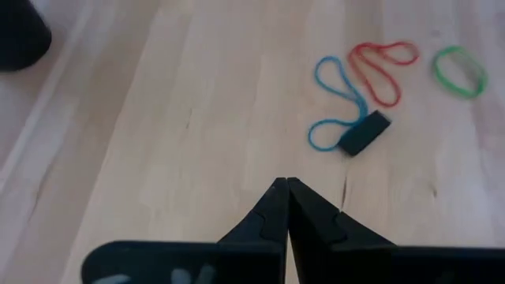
| the small black block near (361, 134) breadth | 2.2 cm. |
| depth to the small black block near (361, 134) | 25.4 cm. |
